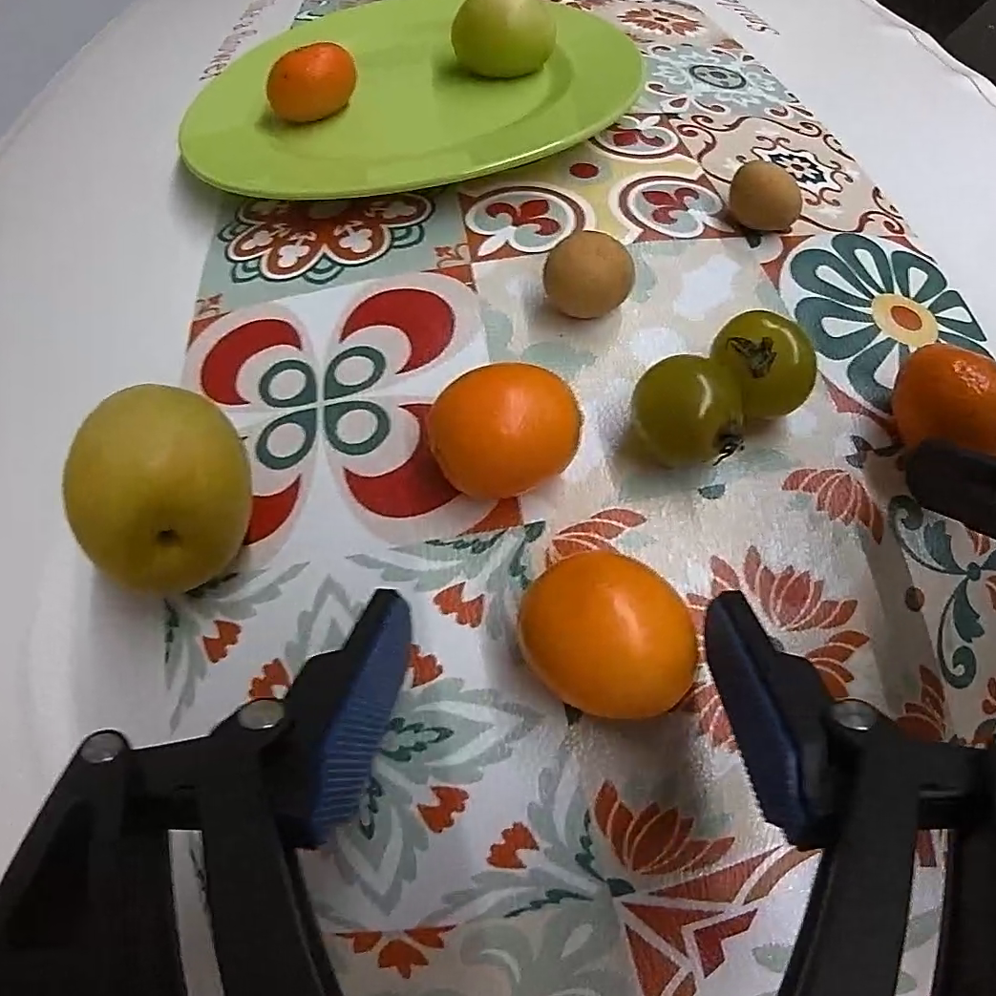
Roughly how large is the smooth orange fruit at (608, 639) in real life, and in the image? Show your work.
Real span ≈ 3.1 cm
Edge pixels: (552, 696), (667, 582)
Span in the image = √((667 − 552)² + (696 − 582)²) = 162 px
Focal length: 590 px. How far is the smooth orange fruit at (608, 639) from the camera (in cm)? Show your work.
Depth = focal length × real span ÷ span in the image = 590 × 3.1 ÷ 162 = 11.3 cm
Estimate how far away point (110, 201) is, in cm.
20.8
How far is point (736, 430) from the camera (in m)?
0.14
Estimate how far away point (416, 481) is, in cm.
14.7
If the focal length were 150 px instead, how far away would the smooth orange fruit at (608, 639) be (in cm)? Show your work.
Depth = focal length × real span ÷ span in the image = 150 × 3.1 ÷ 162 = 2.9 cm
